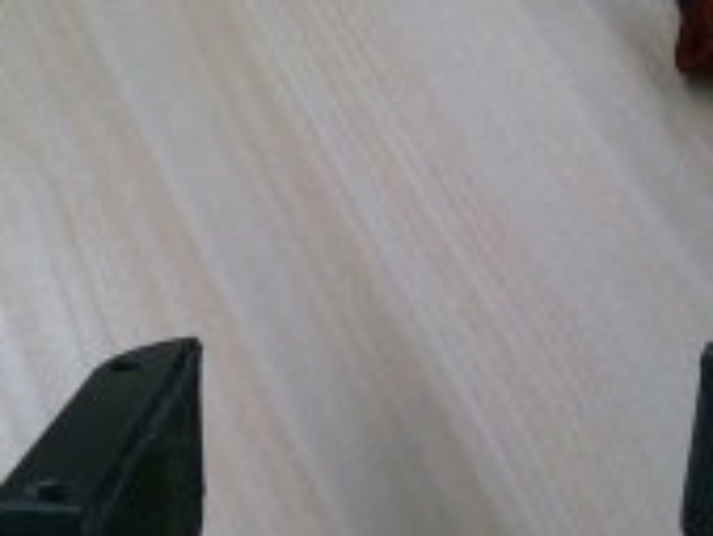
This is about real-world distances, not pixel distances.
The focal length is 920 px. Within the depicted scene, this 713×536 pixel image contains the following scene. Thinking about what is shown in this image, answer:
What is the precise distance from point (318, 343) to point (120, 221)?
0.158 ft

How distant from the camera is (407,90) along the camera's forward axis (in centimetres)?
19.3

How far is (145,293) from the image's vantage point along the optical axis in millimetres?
181

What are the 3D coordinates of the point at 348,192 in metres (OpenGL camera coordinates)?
(-0.002, 0.015, -0.186)

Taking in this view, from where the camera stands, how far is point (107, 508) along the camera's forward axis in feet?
0.230

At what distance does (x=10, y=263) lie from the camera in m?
0.185

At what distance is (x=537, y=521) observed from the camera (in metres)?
0.162

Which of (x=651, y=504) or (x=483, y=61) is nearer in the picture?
(x=651, y=504)

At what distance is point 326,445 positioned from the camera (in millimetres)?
169

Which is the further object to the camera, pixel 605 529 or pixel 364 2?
pixel 364 2

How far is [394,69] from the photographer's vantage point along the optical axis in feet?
0.638

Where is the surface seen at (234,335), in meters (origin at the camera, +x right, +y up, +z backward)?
(-0.024, -0.013, -0.177)

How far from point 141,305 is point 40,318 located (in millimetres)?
20

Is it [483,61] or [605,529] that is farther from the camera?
[483,61]

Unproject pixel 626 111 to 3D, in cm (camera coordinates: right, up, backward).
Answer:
(5.5, 3.1, -18.8)

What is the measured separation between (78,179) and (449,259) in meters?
0.078

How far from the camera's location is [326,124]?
0.191 meters

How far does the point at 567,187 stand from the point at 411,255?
0.034 m

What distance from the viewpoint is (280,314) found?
0.178m

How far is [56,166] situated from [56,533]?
5.40 inches

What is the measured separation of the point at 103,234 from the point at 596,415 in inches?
4.05
